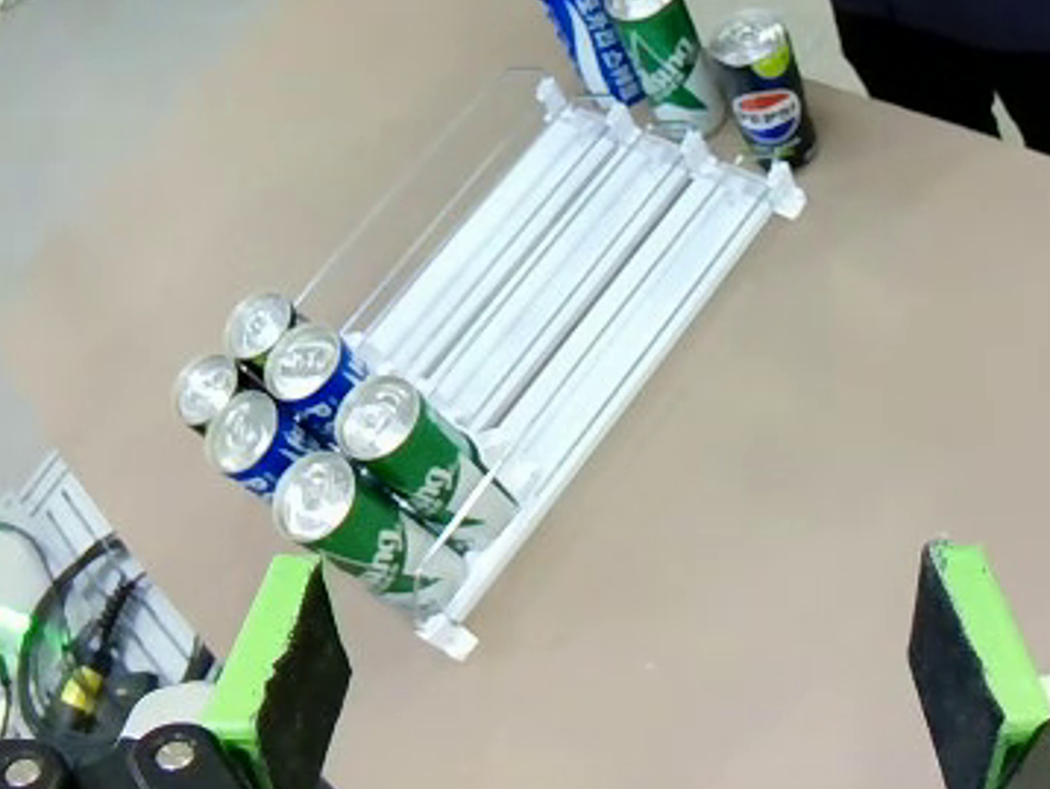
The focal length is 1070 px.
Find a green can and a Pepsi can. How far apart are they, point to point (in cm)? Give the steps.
Green can: pixel (678, 77), depth: about 74.5 cm
Pepsi can: pixel (755, 57), depth: about 66.9 cm
Gap in the image plane: about 4.6 cm
Depth gap = 74.5 - 66.9 = 7.6 cm
Distance = sqrt(gap in the image plane^2 + depth gap^2) = sqrt(4.6^2 + 7.6^2) = 8.9 cm
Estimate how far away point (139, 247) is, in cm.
95.6
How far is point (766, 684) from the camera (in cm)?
54.6
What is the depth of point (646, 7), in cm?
70.0
